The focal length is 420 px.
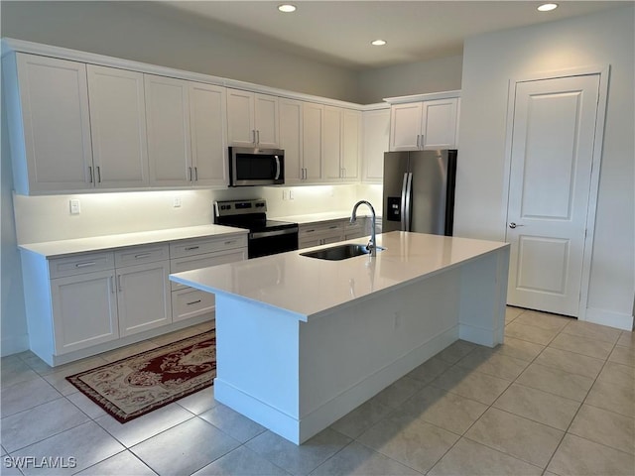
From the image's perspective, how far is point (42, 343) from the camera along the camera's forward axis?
3.20 meters

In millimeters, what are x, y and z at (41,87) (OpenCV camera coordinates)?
(-1951, -1062, 2988)

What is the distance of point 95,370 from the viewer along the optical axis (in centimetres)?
304

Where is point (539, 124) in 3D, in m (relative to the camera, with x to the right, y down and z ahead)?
(2.19, -1.12, 4.18)

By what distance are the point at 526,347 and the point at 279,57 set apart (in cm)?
416

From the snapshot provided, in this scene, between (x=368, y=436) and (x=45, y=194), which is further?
(x=45, y=194)

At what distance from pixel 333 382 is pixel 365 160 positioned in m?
4.08

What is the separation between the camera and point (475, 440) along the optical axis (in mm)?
2254

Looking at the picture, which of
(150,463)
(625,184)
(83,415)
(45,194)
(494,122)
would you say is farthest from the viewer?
(494,122)

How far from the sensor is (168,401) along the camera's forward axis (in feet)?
8.65

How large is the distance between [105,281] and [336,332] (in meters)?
1.92

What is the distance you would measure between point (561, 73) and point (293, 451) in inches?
159

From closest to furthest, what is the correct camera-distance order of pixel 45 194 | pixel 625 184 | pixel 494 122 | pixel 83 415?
pixel 83 415, pixel 45 194, pixel 625 184, pixel 494 122

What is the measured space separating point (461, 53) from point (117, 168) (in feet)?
13.8

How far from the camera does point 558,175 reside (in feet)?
13.5

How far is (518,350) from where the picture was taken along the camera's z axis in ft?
11.3

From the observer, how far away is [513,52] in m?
4.27

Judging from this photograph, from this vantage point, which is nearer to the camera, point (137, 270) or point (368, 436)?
point (368, 436)

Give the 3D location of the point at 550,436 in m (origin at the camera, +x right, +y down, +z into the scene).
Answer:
(1.26, 1.08, 2.30)

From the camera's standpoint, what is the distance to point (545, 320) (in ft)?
13.6

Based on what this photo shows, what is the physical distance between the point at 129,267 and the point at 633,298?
4.41 m

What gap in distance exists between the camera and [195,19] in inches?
157

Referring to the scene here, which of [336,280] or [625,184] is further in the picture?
[625,184]
